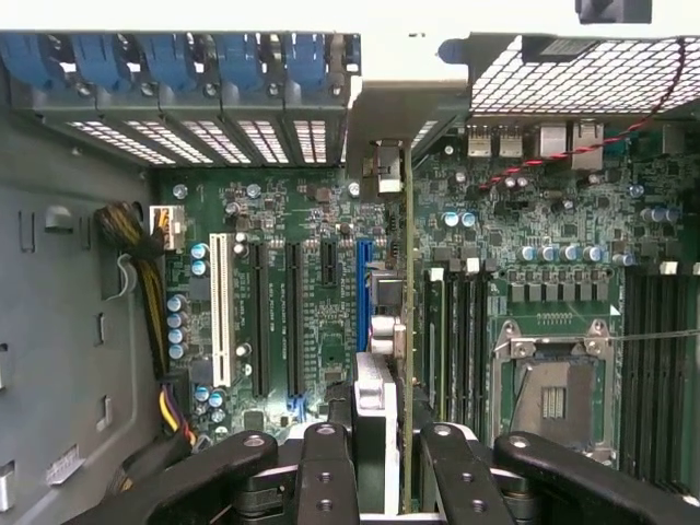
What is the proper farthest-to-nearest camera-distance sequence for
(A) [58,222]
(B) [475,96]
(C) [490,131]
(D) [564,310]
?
(D) [564,310] > (C) [490,131] > (B) [475,96] > (A) [58,222]

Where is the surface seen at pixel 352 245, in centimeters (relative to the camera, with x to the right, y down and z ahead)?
(0.2, -1.3, 25.3)

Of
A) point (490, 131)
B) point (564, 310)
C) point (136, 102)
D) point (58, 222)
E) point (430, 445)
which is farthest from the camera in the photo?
point (564, 310)

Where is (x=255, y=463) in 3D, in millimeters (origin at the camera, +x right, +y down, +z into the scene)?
(-20, 43, 94)

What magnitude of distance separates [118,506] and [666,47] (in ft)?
0.664

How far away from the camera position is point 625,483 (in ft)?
0.274

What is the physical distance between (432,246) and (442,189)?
0.111 ft

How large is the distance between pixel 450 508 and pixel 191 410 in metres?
0.212

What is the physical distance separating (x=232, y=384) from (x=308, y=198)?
0.118 meters

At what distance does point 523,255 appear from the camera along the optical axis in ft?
0.819

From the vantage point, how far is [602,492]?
81mm

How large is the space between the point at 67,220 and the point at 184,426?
11.0 cm

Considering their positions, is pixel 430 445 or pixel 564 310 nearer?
pixel 430 445

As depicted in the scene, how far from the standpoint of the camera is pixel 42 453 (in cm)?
15.2

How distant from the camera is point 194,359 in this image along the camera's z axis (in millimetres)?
252

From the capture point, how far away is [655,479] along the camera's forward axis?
10.43 inches

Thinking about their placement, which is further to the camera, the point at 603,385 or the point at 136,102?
the point at 603,385

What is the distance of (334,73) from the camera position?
13.9cm

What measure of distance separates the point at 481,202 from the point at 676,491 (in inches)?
8.42

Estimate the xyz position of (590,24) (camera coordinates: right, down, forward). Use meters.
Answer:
(0.059, -0.059, 0.104)

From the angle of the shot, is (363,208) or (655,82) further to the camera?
(363,208)

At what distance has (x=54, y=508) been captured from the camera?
0.158 meters

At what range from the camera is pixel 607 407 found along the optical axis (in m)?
0.264
